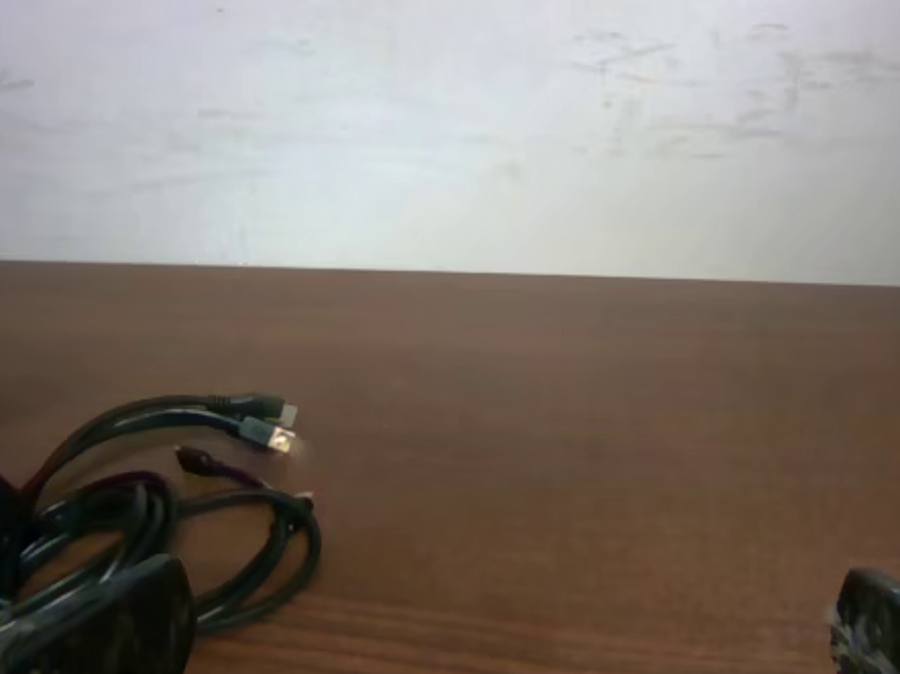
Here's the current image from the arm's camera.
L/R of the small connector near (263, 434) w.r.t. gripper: Left
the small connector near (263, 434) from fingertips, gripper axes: Left: 6.0 inches, down: 5.1 inches, forward: 10.4 inches
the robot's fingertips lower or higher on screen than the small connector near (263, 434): Lower
